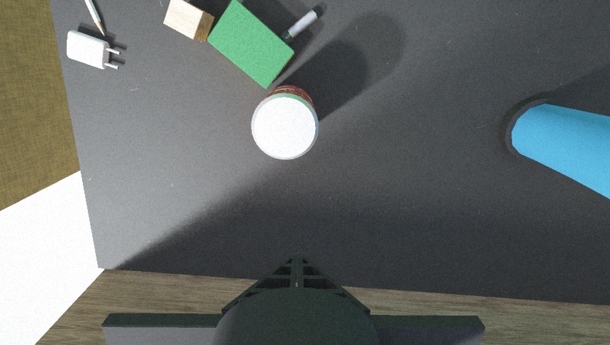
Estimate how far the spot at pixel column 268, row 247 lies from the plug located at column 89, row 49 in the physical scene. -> 37.8 centimetres.
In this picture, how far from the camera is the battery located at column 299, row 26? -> 36.6 centimetres.
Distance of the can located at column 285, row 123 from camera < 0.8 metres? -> Yes.
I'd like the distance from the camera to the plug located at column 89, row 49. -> 36.9 centimetres.
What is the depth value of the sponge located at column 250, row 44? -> 34.8 centimetres.
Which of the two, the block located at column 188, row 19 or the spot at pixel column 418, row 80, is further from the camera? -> The spot at pixel column 418, row 80.
